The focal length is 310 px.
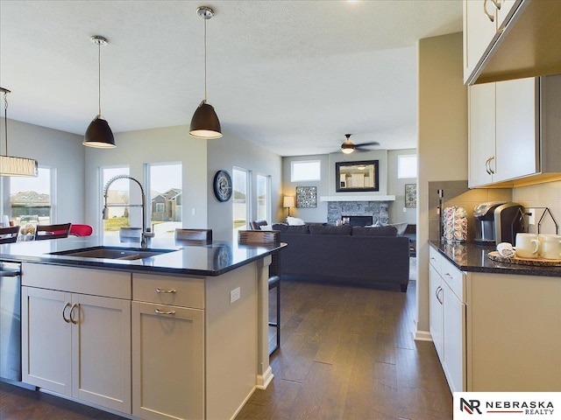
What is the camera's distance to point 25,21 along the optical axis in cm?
245

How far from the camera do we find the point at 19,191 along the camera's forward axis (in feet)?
17.1

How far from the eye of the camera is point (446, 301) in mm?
2014

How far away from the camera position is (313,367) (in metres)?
2.32

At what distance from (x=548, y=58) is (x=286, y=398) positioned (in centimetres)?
219

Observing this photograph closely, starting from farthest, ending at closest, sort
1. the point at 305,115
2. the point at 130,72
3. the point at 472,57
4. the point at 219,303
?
the point at 305,115, the point at 130,72, the point at 219,303, the point at 472,57

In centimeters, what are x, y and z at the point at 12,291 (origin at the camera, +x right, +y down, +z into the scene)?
(-172, 53, 196)

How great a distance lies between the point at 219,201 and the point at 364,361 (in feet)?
13.8

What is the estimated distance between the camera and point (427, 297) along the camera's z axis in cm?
279

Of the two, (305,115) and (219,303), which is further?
(305,115)

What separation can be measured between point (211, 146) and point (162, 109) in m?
1.11

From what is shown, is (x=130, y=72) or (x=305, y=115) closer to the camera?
(x=130, y=72)

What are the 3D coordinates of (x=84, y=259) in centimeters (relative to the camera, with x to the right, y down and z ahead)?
(-115, 29, 179)

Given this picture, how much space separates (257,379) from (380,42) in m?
3.00

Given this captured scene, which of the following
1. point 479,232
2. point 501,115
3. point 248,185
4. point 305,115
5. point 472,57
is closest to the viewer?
point 472,57

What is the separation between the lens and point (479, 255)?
1945 mm

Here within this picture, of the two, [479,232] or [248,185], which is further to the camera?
[248,185]

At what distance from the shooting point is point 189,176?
5664 mm

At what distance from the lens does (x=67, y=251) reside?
214 cm

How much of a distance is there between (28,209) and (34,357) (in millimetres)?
4585

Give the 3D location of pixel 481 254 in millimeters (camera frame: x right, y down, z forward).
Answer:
(1304, 287, 1978)

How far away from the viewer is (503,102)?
191cm

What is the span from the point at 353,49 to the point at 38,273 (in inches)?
123
